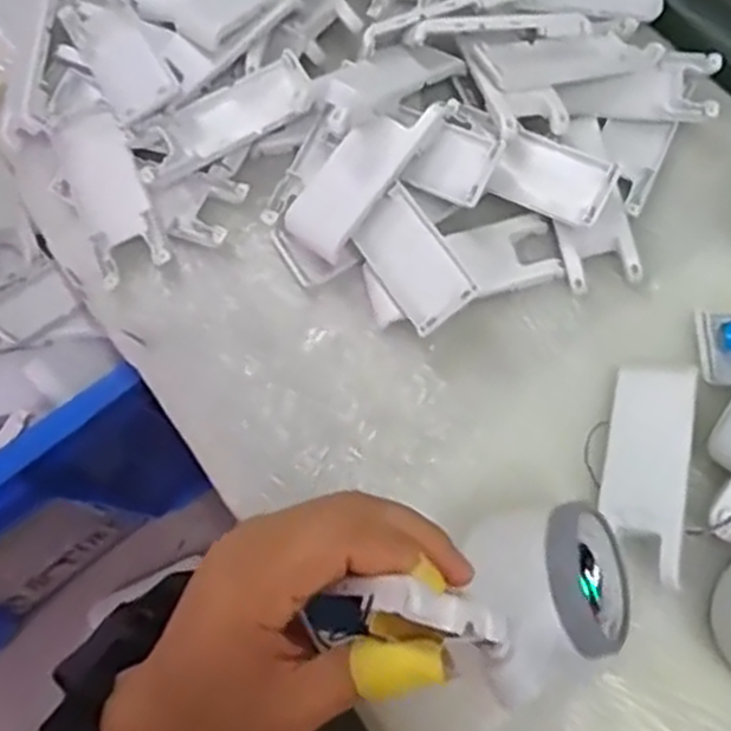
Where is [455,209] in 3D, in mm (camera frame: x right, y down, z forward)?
(50, -87, 439)

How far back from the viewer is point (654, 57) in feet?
1.439

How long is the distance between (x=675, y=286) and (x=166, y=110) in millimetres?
294

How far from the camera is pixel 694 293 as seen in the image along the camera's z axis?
1.368 ft

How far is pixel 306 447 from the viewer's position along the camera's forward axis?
1.396 feet

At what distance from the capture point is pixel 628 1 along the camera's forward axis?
462mm

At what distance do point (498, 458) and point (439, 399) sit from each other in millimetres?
43

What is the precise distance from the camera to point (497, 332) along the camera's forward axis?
1.429 feet

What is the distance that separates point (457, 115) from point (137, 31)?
7.73 inches

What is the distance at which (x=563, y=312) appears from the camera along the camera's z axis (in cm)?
43.2

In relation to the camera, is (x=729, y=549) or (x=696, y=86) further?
(x=696, y=86)

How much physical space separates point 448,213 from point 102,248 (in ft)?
0.615

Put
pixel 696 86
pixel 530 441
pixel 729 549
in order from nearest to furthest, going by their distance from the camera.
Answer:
pixel 729 549
pixel 530 441
pixel 696 86

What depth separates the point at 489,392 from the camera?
0.423 metres

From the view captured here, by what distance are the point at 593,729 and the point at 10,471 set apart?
0.335m

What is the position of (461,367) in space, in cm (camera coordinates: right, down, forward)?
(5.2, -0.2, 43.0)

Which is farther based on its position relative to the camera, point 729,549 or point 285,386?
point 285,386

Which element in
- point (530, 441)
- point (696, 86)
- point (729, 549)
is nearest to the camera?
point (729, 549)

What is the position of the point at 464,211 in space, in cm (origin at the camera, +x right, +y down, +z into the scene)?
(5.5, -8.6, 43.9)

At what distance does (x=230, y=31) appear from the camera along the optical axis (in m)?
0.446

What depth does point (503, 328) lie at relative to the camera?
43.6 cm

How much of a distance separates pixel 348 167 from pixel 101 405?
0.200 m
